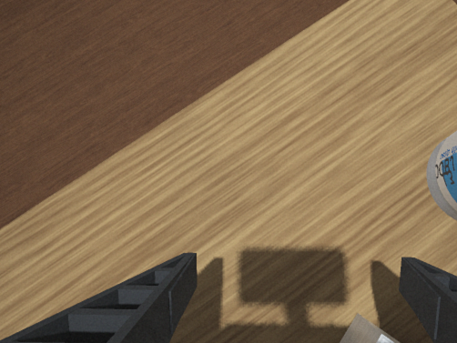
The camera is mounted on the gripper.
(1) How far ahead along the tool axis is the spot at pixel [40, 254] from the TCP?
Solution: 70 mm
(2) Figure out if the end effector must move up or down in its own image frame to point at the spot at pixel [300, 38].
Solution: Up
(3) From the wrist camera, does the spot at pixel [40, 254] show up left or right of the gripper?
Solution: Left
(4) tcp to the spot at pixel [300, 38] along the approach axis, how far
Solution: 126 mm
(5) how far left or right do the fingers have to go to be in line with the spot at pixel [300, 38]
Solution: Right by 7 mm
